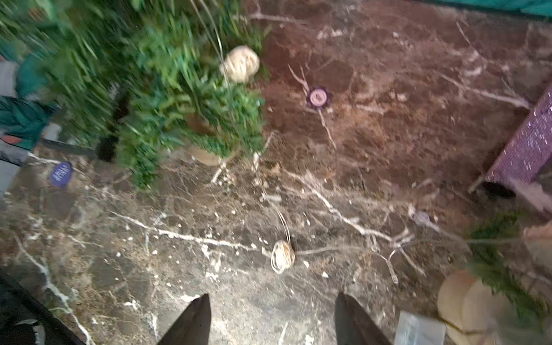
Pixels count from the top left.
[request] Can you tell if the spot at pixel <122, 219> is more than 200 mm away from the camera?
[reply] Yep.
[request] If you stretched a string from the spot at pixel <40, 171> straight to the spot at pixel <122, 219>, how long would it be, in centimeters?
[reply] 23.7 cm.
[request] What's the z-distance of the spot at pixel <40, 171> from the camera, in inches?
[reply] 17.6 in.
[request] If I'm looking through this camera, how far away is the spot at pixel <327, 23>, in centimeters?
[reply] 42.1 cm.
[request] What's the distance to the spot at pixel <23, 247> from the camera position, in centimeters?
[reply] 40.6 cm.
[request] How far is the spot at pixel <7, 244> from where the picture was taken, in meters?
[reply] 0.414 m.
